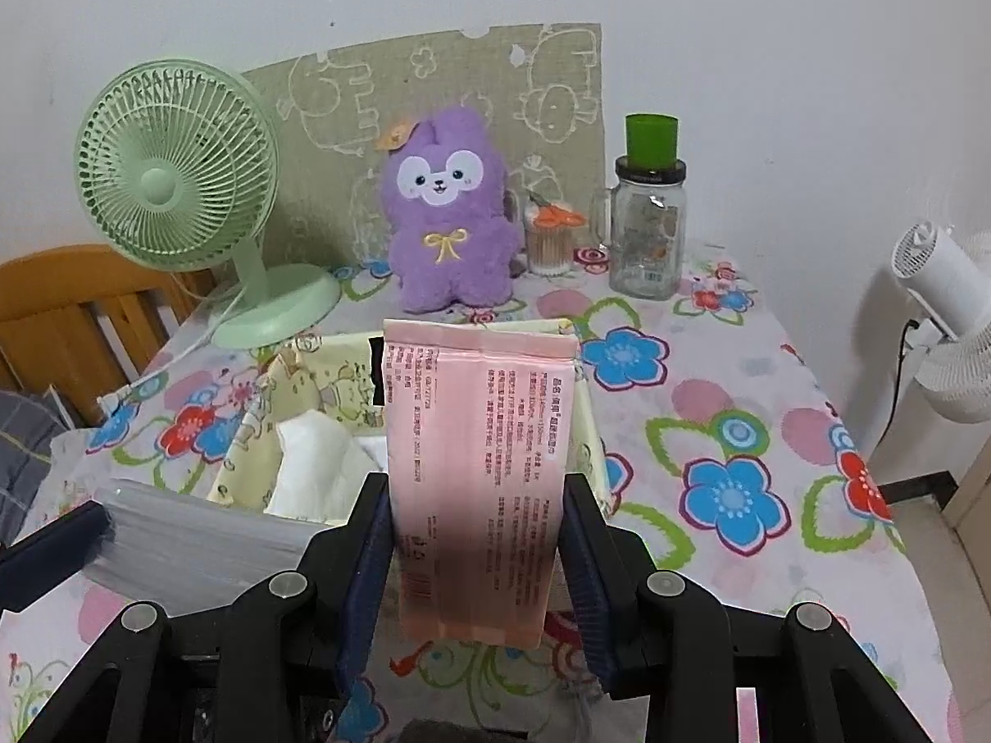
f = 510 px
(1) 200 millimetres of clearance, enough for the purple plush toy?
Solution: Yes.
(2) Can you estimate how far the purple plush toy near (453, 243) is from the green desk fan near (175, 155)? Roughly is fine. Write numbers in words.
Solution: Two hundred eighty-two millimetres.
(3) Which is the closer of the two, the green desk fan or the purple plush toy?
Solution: The green desk fan.
